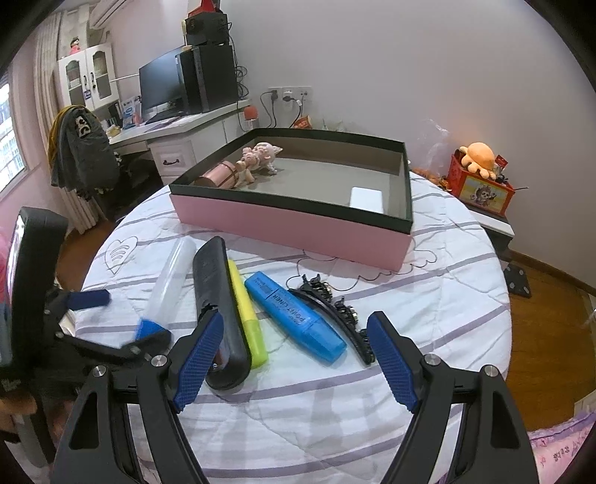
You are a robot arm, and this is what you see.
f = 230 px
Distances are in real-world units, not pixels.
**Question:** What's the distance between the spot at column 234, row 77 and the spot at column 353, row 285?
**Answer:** 1.306m

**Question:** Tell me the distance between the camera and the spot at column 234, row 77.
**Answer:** 0.953m

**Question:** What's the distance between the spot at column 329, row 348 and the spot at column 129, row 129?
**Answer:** 2.052m

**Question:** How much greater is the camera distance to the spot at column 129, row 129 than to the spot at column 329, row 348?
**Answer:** 1.128m

